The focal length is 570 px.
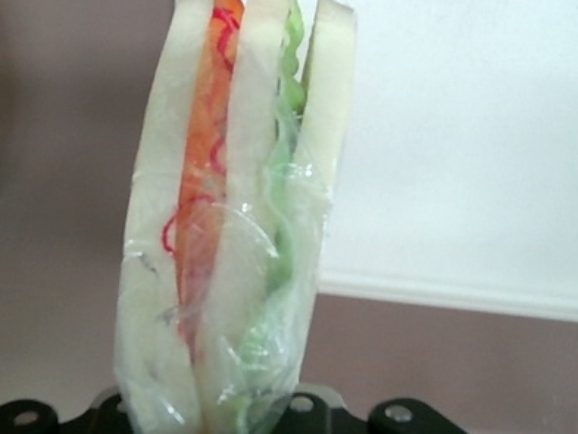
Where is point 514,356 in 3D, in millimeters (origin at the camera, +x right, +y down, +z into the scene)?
(196, 121, 512)

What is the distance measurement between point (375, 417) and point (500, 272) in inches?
15.47

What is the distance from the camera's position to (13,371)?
53.1 cm

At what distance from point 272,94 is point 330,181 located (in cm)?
2.2

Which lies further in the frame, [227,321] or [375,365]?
[375,365]

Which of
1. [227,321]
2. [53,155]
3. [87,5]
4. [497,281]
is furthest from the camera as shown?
[497,281]

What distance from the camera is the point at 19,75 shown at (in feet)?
1.384

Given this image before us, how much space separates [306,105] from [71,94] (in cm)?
35.8

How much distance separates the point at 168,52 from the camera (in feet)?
0.408

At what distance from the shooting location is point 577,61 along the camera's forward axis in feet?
1.342

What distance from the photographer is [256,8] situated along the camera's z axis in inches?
5.07

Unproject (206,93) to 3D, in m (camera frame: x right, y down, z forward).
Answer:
(-0.018, -0.026, 0.119)

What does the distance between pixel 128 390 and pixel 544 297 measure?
0.452 m

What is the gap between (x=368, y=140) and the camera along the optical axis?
17.11 inches

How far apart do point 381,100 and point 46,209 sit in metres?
0.285

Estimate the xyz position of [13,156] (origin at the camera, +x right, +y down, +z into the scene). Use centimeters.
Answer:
(-22.1, -4.9, 44.8)

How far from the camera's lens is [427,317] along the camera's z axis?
0.497 meters

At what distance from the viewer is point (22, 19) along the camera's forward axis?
1.331 ft

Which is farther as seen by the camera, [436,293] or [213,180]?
[436,293]

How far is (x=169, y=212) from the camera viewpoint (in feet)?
0.367

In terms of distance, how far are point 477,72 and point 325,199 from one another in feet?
1.115

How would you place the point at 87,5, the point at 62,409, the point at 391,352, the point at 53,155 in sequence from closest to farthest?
the point at 87,5, the point at 53,155, the point at 391,352, the point at 62,409

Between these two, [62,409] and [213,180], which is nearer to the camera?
[213,180]
